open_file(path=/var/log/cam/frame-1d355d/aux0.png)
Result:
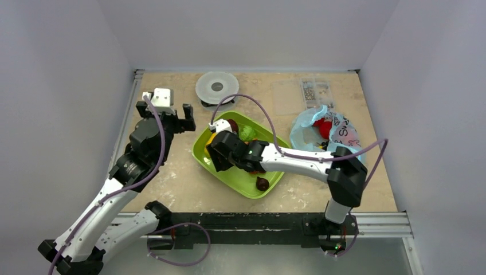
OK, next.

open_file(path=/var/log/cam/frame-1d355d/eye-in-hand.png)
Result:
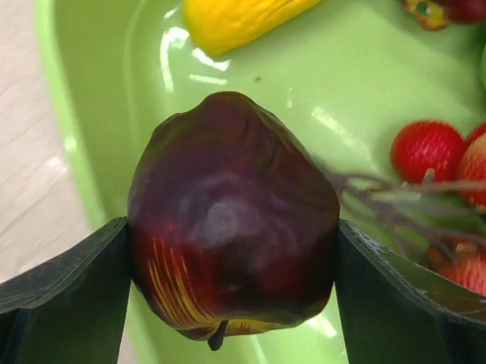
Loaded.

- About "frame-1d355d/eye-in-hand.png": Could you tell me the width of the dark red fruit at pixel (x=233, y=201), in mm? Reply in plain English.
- That'd be about 65 millimetres.
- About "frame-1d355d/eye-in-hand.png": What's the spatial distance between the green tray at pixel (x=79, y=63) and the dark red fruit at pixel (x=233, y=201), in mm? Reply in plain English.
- Just about 117 millimetres.
